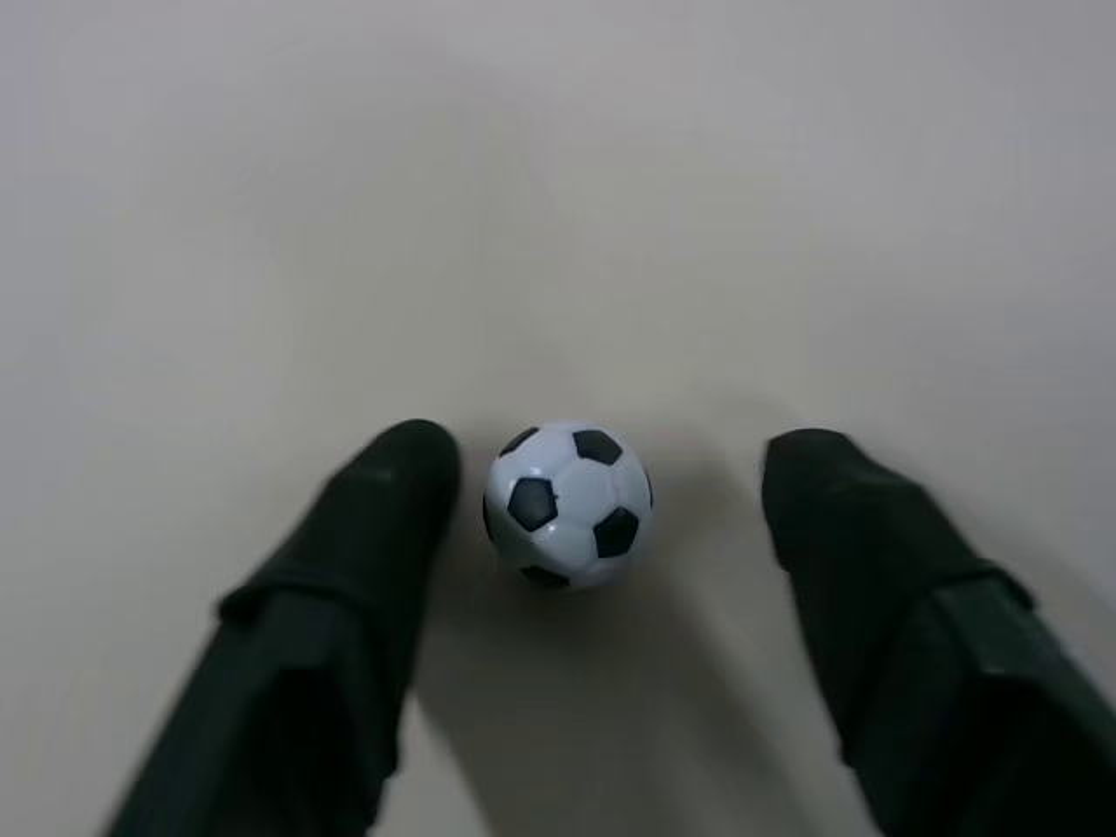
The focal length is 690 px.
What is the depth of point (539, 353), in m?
0.112
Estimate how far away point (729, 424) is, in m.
0.104
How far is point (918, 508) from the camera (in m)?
0.077
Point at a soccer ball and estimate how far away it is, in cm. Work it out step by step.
Pixel: (567, 506)
Endpoints: (493, 460), (635, 545)
Size in the image = sqrt((635 - 493)^2 + (545 - 460)^2) = 165 px
Physical size ≈ 2.1 cm
Depth = focal length * physical size / size in the image = 690 * 2.1 / 165 = 8.8 cm
